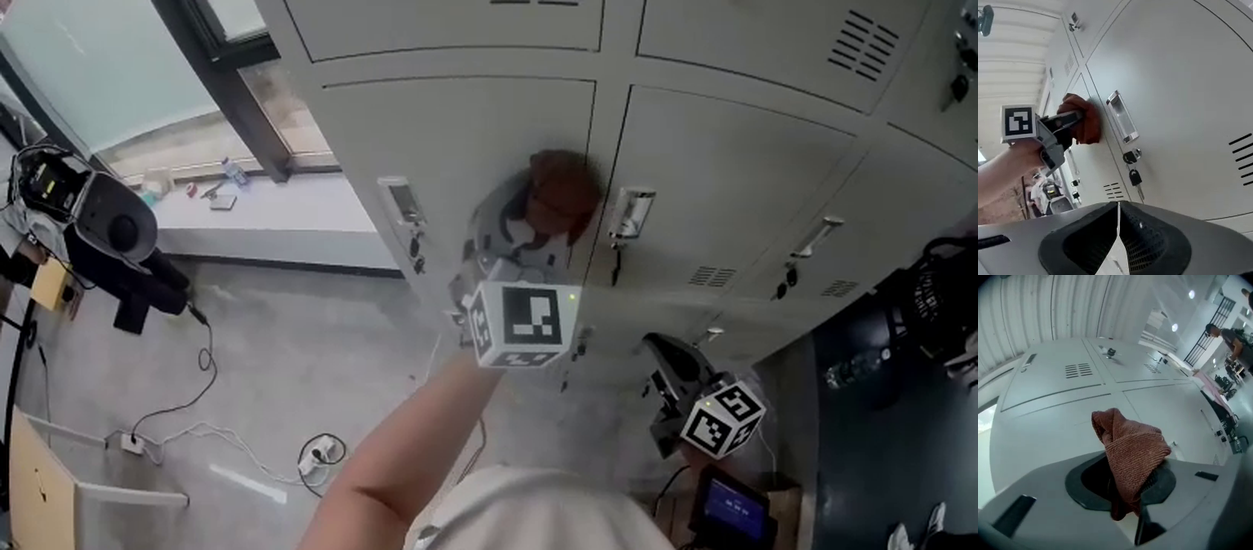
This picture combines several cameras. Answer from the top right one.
distance camera the recessed handle @ <1121, 116>
A. 53.9 cm
B. 24.7 cm
B
distance camera the spot at <1142, 133>
A. 11.6 cm
B. 21.7 cm
C. 6.2 cm
B
distance camera the spot at <1156, 151>
A. 29.3 cm
B. 20.1 cm
B
distance camera the spot at <1145, 147>
A. 15.2 cm
B. 21.5 cm
C. 30.3 cm
B
distance camera the spot at <1132, 80>
A. 21.6 cm
B. 11.8 cm
A
distance camera the spot at <1009, 91>
A. 154.4 cm
B. 270.5 cm
C. 473.7 cm
A
